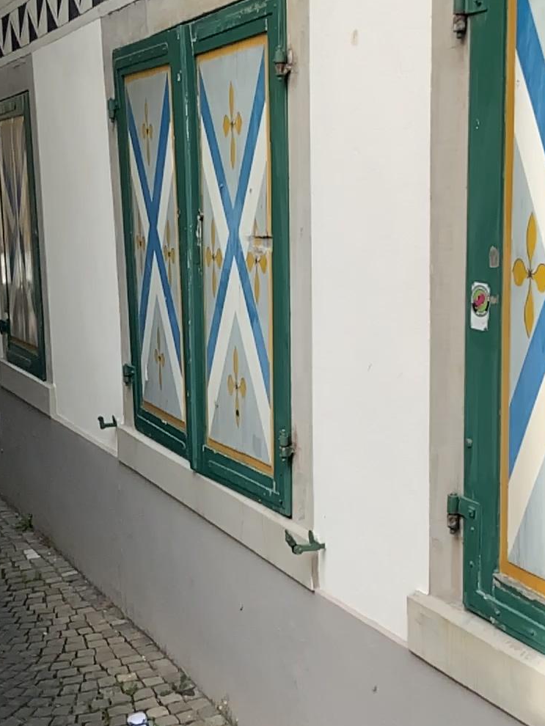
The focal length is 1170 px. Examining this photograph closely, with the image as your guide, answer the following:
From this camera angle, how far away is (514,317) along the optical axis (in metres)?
2.42

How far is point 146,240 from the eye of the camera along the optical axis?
440cm

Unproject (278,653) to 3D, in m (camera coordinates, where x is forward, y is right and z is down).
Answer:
(3.64, 0.02, 0.90)

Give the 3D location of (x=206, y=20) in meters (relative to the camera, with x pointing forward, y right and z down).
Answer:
(3.73, -0.21, -1.09)

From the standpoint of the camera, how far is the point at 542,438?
2365 mm

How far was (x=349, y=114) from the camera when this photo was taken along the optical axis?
116 inches

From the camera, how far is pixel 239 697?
12.9 feet

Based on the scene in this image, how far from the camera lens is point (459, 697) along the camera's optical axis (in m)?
2.70

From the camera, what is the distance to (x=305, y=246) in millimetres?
3267

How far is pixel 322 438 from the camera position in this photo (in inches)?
129

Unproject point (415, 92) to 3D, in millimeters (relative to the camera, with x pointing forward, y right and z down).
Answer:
(2641, 322, -610)

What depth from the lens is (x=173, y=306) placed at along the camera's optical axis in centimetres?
420
